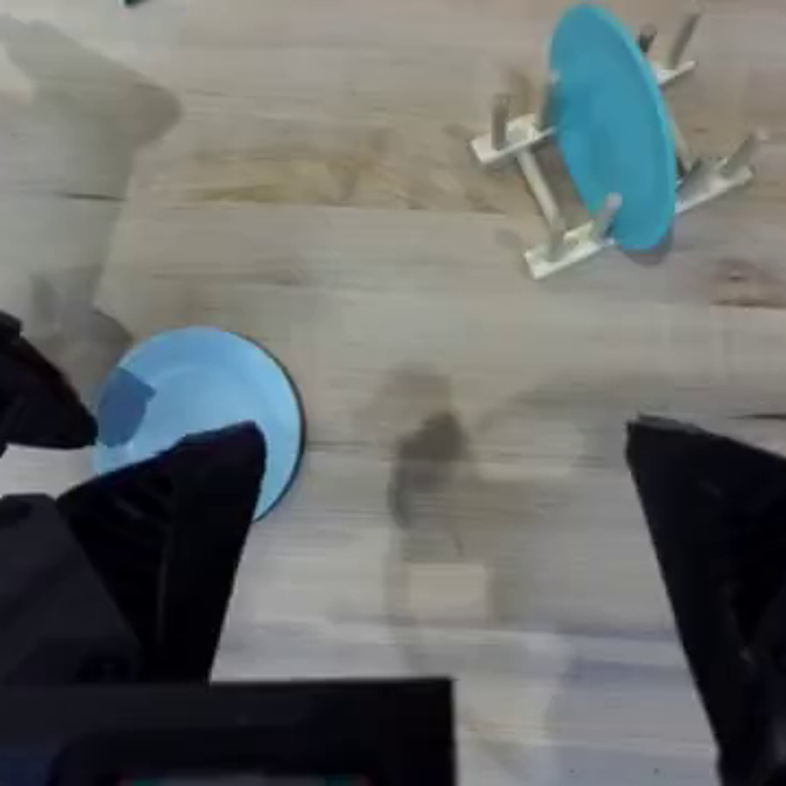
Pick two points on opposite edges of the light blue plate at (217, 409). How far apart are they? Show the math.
Actual size ≈ 11.3 cm
Opposite edges: (105, 384), (302, 443)
Size in the image = √((302 − 105)² + (443 − 384)²) = 206 px
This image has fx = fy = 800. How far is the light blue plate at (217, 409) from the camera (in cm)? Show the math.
Distance from the camera = focal length × actual size ÷ size in the image = 800 × 11.3 ÷ 206 = 43.9 cm
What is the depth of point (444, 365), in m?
0.435
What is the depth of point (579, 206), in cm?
43.6
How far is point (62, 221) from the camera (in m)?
0.452
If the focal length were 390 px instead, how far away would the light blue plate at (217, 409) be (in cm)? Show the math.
Distance from the camera = focal length × actual size ÷ size in the image = 390 × 11.3 ÷ 206 = 21.4 cm
